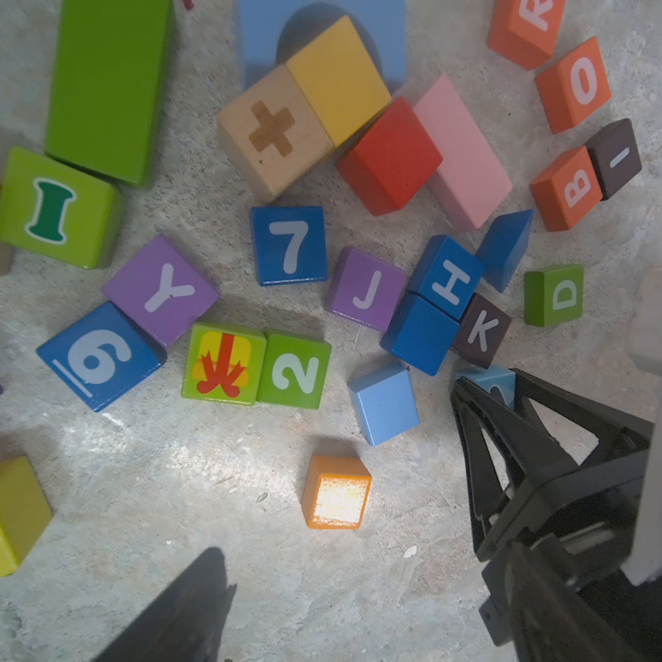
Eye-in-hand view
best vertical move in the frame to get closer to the green block at [59, 210]: up
To sit at the horizontal centre of the frame, the green block at [59, 210] should move right.
